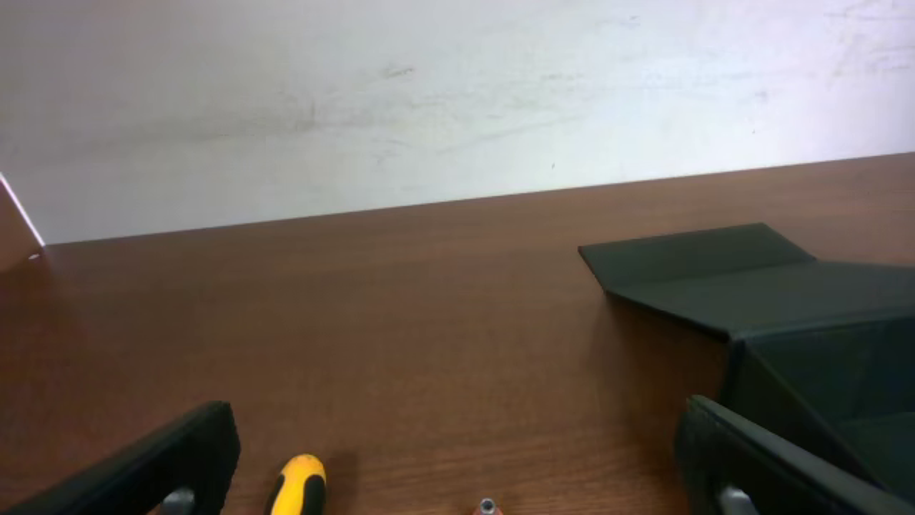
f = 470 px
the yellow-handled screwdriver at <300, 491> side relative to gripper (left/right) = left
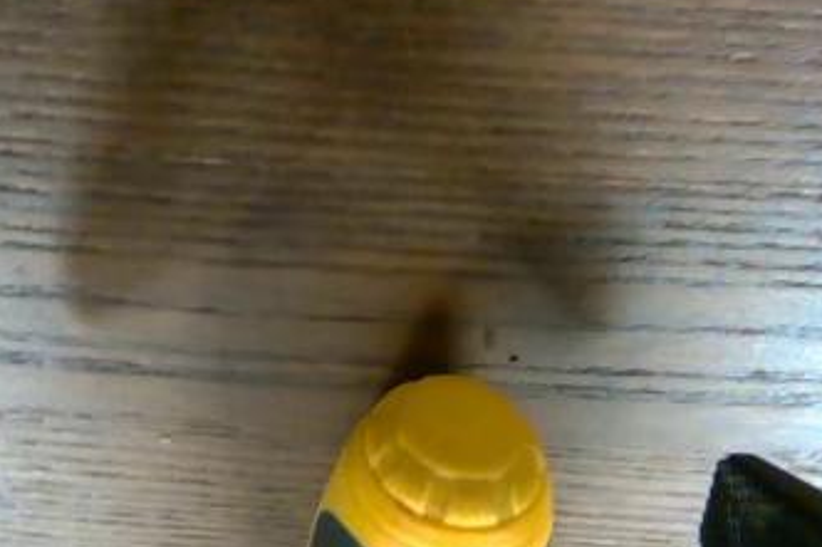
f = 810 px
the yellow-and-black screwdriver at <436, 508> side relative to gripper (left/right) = right
